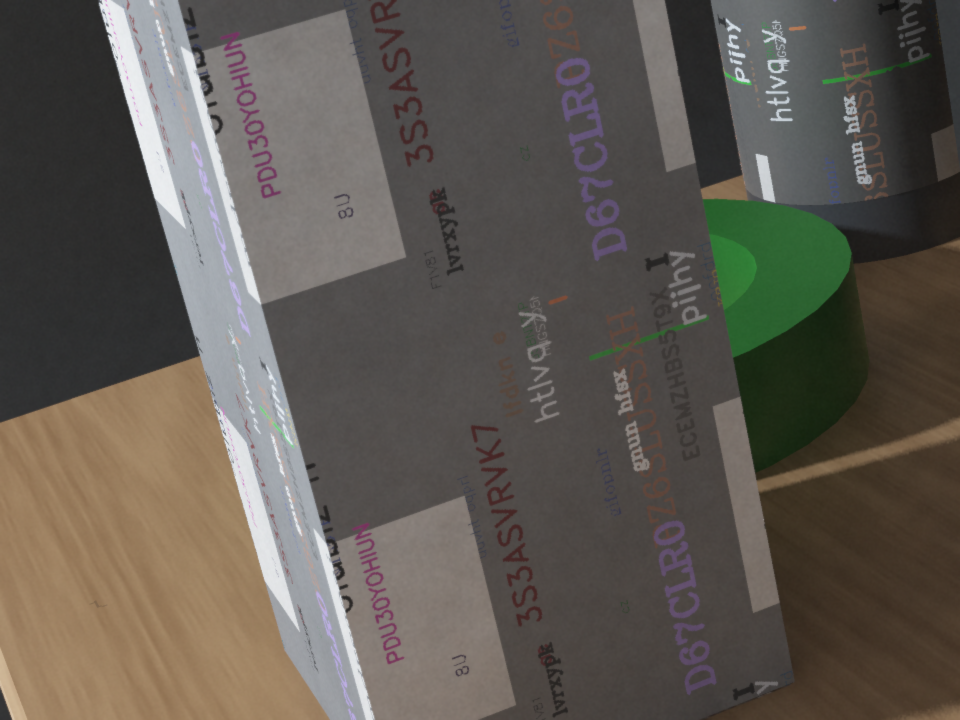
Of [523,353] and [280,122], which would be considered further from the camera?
[523,353]

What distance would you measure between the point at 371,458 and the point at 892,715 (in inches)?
3.49

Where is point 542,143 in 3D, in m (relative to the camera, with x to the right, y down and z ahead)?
(0.009, -0.030, 0.295)

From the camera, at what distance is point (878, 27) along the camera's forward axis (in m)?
0.477

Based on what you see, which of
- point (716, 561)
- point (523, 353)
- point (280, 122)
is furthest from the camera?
point (716, 561)

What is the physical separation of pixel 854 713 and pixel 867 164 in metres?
0.194

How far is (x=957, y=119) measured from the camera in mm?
450

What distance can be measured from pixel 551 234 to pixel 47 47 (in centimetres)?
29.6

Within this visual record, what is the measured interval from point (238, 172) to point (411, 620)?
7.1 centimetres

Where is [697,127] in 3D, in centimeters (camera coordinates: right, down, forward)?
(6.4, -6.8, 63.3)

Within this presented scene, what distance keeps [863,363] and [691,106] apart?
0.210 metres

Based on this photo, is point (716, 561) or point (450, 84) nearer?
point (450, 84)

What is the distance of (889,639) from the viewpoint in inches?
13.44

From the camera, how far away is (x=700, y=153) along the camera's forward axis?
0.635 m

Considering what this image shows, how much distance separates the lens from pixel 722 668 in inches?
12.95

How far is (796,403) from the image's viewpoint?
410 millimetres

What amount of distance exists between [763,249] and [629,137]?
155 mm

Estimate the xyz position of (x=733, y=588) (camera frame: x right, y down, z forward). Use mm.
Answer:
(38, 35, 326)

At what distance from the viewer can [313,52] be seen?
0.281m

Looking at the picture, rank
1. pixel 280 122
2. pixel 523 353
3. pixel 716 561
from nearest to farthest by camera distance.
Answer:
1. pixel 280 122
2. pixel 523 353
3. pixel 716 561

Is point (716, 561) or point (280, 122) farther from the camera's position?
point (716, 561)

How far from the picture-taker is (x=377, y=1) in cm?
28.2

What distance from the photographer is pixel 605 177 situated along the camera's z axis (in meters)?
0.300
